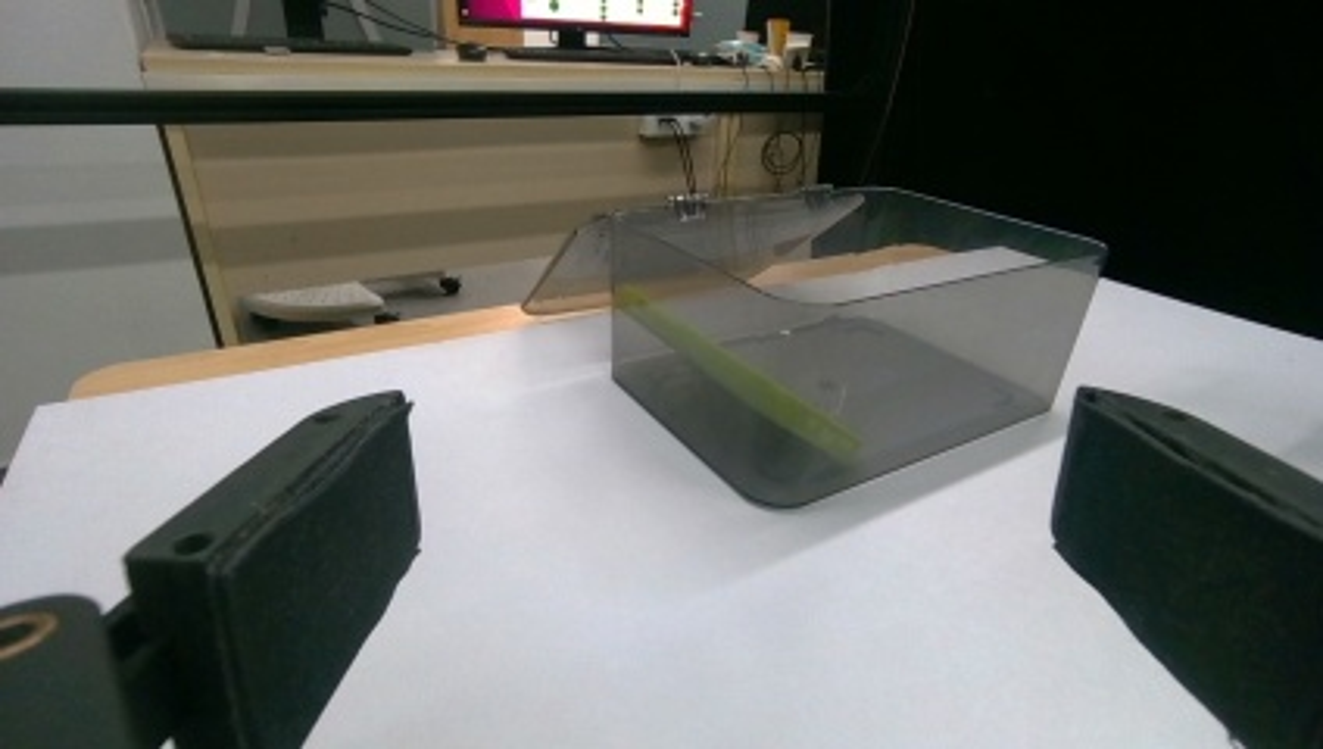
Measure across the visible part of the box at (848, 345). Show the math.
Real span ≈ 25.5 cm
Edges: (612, 354), (1073, 338)
Span in the image = √((1073 - 612)² + (354 - 338)²) = 461 px
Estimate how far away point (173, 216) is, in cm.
116.5
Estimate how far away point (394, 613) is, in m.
0.238
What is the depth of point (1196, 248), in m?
1.111
